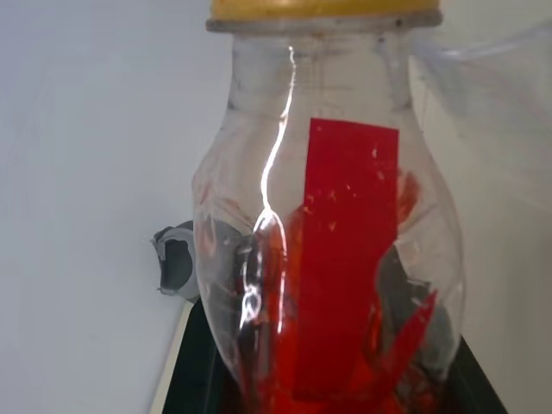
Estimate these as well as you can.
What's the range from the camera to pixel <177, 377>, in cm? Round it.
6 cm
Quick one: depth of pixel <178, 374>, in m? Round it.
0.06 m
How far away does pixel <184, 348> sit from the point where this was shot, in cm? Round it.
7 cm
